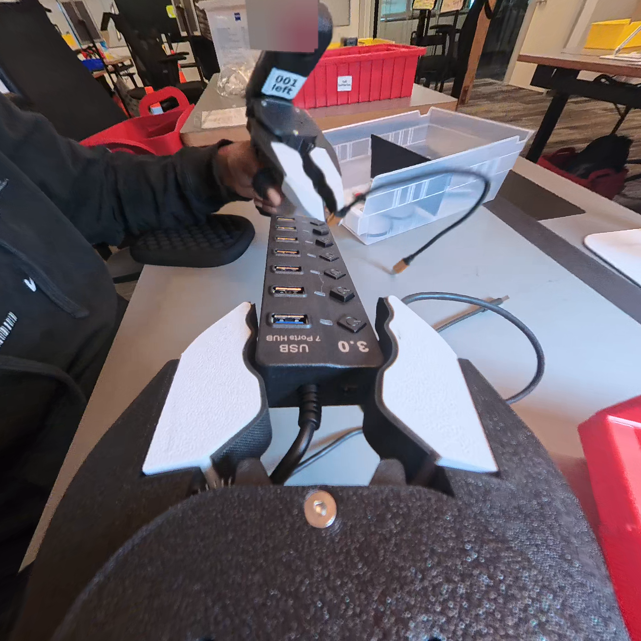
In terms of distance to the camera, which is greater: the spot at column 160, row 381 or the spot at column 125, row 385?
the spot at column 125, row 385
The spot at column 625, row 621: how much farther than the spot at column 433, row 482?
73 mm
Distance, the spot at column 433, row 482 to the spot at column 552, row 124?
2797 mm
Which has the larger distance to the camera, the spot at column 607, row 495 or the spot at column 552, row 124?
the spot at column 552, row 124
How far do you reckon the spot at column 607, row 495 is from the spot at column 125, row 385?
381 mm
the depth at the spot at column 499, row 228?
413 mm
